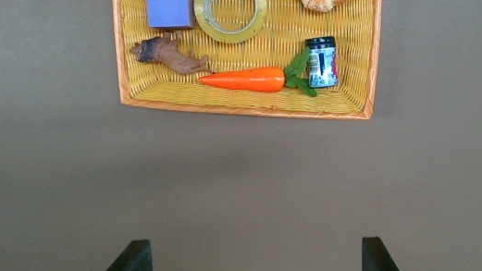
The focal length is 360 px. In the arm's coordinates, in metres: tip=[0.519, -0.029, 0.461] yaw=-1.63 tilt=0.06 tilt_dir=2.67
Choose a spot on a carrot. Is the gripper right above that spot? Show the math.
Carrot: at (264, 79)
Going straight down, the gripper lands at: (277, 108)
Offset right in the picture ≈ -0.022 m
Offset up in the picture ≈ 0.045 m
Picture right, in the arm's axes = (cos(yaw), sin(yaw)) = (cos(-1.63), sin(-1.63)) = (-0.059, -0.998)
Picture up, in the arm's axes = (-sin(yaw), cos(yaw)) = (0.998, -0.059)
Move = offset right × picture right + offset up × picture up = -0.022 × (-0.059, -0.998) + 0.045 × (0.998, -0.059) = (0.046, 0.019) m
New position = tip + move = (0.519, -0.029) + (0.046, 0.019) = (0.565, -0.010) m
Length of the move = √(0.046² + 0.019²) = 0.050 m
Lined up (within 0.02 m)? 0.050 ≥ 0.02, so no
